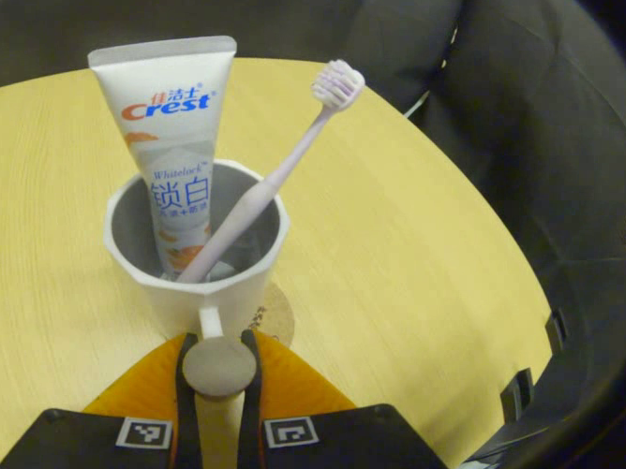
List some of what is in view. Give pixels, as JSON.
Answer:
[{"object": "white cup", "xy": [219, 297]}]

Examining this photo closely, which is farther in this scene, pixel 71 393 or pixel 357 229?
pixel 357 229

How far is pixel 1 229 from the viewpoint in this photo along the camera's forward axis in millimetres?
151

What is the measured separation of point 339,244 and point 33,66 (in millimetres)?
554

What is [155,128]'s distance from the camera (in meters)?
0.09

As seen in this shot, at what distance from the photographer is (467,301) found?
0.33m

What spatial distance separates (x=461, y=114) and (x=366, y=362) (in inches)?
26.30

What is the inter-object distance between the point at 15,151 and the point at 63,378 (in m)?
0.28

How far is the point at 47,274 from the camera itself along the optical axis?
0.519 ft

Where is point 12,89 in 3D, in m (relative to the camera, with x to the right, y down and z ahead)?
(-0.438, -0.261, 0.229)

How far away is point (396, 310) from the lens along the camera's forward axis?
27.9 cm

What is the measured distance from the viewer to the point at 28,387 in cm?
10.7

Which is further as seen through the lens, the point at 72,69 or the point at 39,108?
the point at 72,69

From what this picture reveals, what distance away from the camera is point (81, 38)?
26.6cm

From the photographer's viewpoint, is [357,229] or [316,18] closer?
[357,229]

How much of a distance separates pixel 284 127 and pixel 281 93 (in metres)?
0.10

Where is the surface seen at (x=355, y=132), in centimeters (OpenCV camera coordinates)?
(7.4, -17.5, 44.1)

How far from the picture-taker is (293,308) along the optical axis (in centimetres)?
23.7
